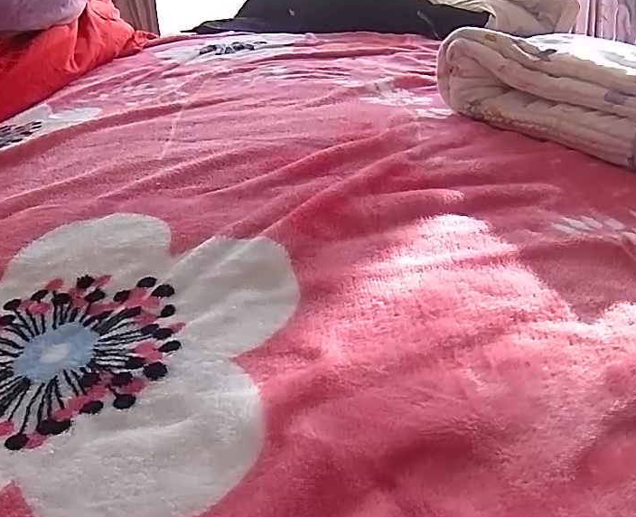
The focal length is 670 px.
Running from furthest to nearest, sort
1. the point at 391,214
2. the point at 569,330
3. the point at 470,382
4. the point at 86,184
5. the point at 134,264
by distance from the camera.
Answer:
the point at 86,184, the point at 391,214, the point at 134,264, the point at 569,330, the point at 470,382

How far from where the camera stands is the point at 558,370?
0.270 metres

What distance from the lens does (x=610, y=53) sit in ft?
1.682

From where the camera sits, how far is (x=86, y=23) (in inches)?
34.07

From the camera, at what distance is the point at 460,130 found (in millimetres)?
526

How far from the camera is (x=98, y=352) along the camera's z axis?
0.282 meters

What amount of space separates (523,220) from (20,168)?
14.32 inches

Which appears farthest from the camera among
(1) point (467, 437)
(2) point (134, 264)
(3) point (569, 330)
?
(2) point (134, 264)

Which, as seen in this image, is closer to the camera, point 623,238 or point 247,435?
point 247,435

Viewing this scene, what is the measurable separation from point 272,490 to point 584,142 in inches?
15.77

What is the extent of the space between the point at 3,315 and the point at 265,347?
0.134 metres

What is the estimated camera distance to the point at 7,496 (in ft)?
0.668

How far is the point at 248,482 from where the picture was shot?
21.6cm

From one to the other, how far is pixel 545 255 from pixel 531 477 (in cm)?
16.0

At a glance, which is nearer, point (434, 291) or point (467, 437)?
point (467, 437)

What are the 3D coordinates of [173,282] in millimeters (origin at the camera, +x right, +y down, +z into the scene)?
(-70, 11, 327)

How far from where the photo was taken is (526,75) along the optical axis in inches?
20.60

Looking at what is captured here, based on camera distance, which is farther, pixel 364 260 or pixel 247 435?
pixel 364 260

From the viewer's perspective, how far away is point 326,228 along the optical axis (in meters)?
0.368

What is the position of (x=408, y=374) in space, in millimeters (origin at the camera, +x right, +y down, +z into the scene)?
(37, 45, 266)

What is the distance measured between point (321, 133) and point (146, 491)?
34.8cm

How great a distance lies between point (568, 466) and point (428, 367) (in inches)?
2.87

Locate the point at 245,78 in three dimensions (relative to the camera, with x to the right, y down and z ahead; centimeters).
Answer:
(-7.4, -20.1, 72.4)
